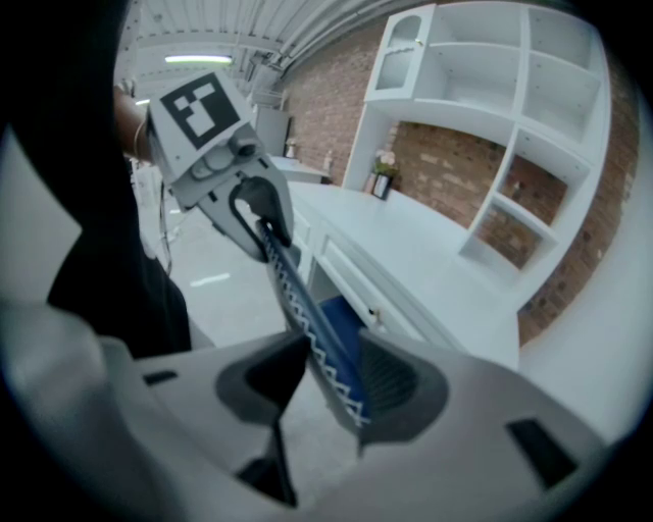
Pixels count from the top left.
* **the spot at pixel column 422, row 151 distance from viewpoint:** 0.71 m
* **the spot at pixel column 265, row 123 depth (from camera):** 1.82 m
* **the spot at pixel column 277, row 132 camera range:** 1.99 m
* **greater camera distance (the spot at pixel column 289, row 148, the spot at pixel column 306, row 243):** the spot at pixel column 289, row 148
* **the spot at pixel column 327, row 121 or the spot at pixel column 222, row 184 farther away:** the spot at pixel column 327, row 121
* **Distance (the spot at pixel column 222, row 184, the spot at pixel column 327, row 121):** 1.83 m
